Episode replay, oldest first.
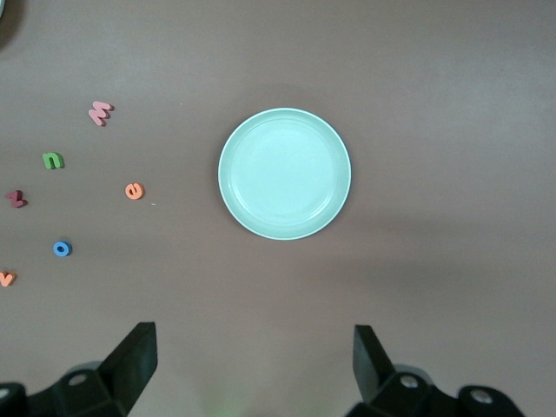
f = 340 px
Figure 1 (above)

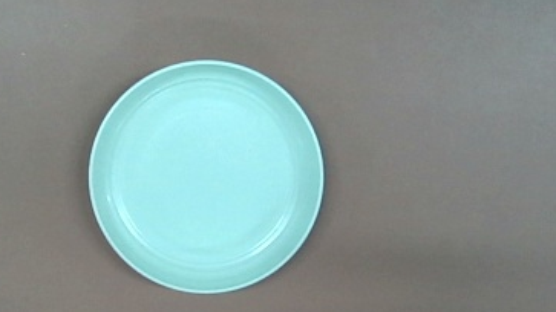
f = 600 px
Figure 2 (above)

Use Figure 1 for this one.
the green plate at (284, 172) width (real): 199 mm
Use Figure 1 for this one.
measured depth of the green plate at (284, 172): 522 mm
